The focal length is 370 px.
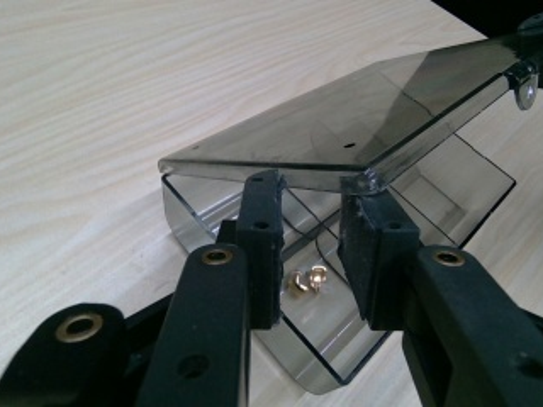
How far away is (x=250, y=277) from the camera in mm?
80

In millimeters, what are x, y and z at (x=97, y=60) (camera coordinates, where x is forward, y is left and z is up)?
(283, 131, 109)

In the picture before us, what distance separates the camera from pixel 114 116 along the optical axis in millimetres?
254

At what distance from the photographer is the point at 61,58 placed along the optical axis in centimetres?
27.6

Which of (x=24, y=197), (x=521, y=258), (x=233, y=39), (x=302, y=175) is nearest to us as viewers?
(x=302, y=175)

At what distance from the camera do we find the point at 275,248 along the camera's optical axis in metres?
0.082

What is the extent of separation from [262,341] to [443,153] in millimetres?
182

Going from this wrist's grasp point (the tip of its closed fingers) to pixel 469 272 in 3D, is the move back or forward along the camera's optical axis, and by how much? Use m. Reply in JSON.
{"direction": "back", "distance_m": 0.043}

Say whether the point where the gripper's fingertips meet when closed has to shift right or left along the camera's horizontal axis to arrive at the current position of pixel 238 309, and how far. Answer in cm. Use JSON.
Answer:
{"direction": "left", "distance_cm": 2.0}

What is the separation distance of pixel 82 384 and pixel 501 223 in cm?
29.7

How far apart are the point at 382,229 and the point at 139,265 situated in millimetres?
155

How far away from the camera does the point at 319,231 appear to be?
9.04 inches

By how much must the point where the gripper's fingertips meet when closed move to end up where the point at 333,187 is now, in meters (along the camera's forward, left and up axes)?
(-0.015, -0.002, 0.006)

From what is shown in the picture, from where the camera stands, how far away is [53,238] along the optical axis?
0.198m

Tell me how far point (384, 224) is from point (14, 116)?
25.2cm

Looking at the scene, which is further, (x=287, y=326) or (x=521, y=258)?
(x=521, y=258)

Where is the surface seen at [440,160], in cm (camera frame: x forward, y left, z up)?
(26.4, -12.4, 3.2)

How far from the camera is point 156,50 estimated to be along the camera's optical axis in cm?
30.4

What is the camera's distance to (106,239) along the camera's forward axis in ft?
0.663

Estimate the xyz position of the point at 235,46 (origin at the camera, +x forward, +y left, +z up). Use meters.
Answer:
(0.329, 0.032, 0.140)

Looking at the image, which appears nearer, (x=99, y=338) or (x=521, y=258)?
(x=99, y=338)

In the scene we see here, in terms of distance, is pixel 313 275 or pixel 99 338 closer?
pixel 99 338

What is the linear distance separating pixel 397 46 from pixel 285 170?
1.151 ft

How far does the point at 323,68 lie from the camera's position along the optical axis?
1.104ft

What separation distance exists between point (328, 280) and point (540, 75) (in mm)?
153

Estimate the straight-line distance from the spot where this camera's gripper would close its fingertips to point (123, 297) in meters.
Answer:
0.125

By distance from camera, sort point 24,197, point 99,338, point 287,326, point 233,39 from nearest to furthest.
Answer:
1. point 99,338
2. point 287,326
3. point 24,197
4. point 233,39
